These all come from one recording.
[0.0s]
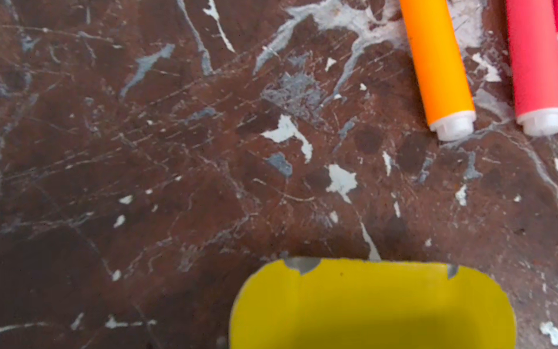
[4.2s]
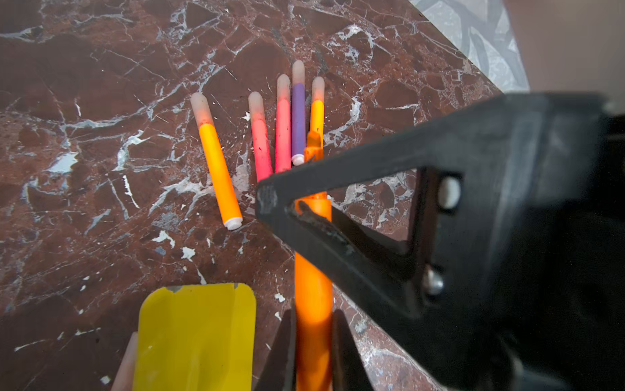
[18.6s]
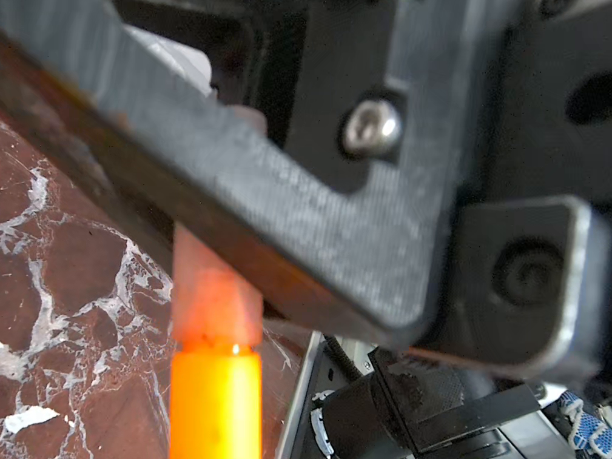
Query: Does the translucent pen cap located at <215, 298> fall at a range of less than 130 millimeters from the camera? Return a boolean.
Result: True
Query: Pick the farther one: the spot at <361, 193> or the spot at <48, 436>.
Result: The spot at <48, 436>
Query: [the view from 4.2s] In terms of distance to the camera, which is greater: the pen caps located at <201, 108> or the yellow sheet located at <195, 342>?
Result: The pen caps
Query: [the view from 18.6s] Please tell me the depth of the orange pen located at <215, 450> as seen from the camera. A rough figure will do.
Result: Approx. 56 millimeters
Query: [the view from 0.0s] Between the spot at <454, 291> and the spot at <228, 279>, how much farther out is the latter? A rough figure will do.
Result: Approx. 30 millimeters
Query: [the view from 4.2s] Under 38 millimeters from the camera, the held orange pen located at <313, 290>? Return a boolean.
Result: False
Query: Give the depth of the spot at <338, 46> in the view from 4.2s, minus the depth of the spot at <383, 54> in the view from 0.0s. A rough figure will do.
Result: 197 millimeters
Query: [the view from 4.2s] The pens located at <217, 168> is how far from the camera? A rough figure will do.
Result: Approx. 205 millimeters
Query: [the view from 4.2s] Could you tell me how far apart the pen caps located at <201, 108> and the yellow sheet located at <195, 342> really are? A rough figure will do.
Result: Approx. 188 millimeters
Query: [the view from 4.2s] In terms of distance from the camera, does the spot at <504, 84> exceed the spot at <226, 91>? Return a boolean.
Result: True
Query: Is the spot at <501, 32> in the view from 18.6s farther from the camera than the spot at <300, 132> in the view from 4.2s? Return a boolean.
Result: False
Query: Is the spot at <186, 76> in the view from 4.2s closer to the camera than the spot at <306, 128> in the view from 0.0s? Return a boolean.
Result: False
